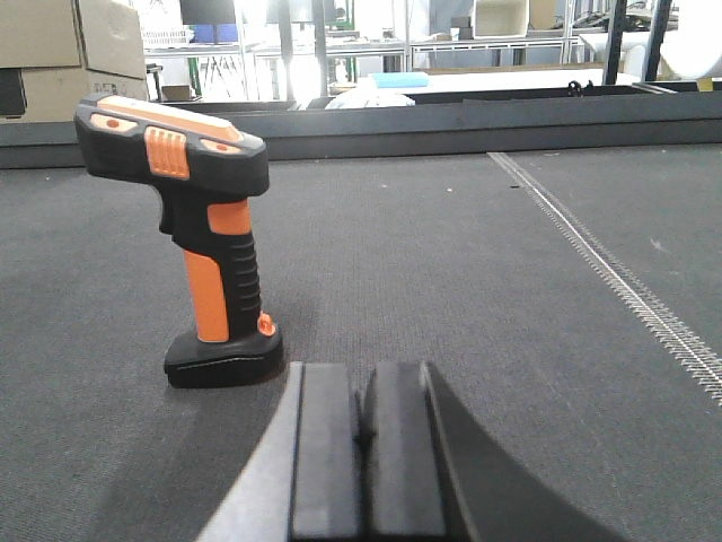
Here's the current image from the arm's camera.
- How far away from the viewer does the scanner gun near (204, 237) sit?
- Around 0.343 m.
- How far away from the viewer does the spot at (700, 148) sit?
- Around 0.910 m.
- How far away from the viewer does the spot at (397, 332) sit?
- Around 0.423 m.
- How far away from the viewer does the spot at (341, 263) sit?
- Around 0.549 m.
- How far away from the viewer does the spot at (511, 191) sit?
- Around 0.749 m.
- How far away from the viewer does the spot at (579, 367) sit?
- Around 0.376 m.
